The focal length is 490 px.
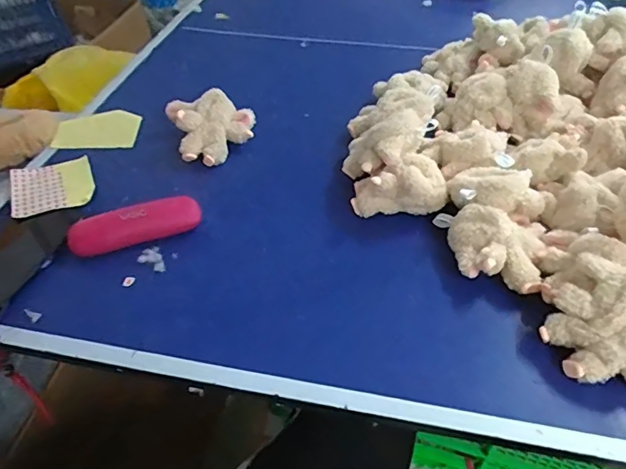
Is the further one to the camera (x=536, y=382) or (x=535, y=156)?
(x=535, y=156)

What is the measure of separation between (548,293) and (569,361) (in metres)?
0.076

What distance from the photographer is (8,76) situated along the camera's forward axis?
132.1 cm

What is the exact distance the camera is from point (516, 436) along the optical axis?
0.430 meters

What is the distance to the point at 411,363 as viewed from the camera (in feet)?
1.641

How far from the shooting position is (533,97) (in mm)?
683

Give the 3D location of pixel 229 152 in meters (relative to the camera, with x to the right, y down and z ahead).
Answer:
(-0.121, -0.118, 0.708)

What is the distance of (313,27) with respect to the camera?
3.676 feet

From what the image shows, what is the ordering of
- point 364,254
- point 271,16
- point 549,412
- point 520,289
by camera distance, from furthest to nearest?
point 271,16 → point 364,254 → point 520,289 → point 549,412

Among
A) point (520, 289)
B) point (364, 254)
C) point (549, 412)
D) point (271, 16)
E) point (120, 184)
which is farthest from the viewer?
point (271, 16)

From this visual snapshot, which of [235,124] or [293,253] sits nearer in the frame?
[293,253]

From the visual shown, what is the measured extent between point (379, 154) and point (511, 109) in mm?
229

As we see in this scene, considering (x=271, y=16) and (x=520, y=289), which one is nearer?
(x=520, y=289)

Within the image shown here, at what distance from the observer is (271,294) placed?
1.721 feet

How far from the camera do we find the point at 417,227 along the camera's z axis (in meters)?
0.600

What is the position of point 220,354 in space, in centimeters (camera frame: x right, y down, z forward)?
(-9.1, 11.8, 48.5)

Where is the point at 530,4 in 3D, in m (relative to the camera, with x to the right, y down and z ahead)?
(0.500, -0.528, 1.134)

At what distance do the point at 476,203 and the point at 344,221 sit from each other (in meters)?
0.159

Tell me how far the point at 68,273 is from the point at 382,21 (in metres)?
0.866

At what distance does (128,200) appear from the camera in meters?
0.633

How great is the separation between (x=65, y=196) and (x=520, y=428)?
0.579 meters

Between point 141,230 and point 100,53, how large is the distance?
68.3 centimetres

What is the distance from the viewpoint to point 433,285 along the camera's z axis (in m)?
0.540
